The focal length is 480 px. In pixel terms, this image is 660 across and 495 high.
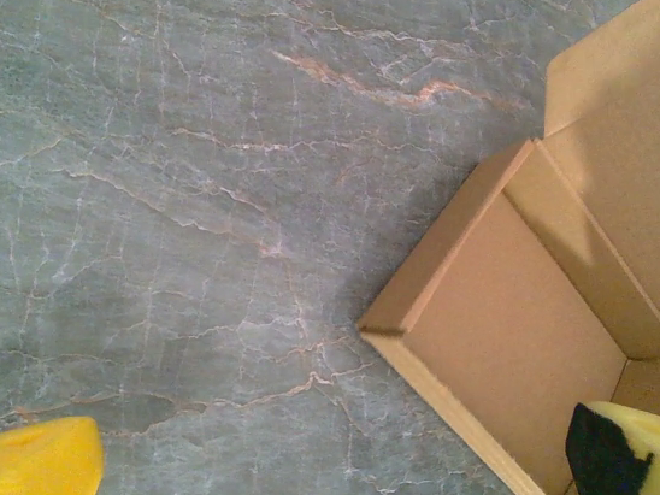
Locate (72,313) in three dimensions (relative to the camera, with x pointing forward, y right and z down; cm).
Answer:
(19.3, -10.6, 2.7)

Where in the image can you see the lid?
[658, 121]

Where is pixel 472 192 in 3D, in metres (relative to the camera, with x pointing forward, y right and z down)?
(0.270, 0.081, -0.031)

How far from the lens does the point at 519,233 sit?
0.305 metres

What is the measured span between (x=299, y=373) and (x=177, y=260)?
0.081 m

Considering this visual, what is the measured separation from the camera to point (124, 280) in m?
0.204

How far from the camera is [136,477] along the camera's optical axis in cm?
19.8

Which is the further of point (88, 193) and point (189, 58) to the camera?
point (189, 58)

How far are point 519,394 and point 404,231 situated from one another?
128mm

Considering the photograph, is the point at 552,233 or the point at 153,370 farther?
the point at 552,233

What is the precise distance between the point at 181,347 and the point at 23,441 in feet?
0.438

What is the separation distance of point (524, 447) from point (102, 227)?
0.271 metres

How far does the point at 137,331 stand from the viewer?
204 millimetres

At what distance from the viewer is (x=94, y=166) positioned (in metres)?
0.202

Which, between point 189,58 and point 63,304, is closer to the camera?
point 63,304

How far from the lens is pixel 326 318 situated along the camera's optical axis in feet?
0.805

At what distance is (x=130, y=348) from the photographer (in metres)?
0.202

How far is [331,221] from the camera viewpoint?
0.826 ft
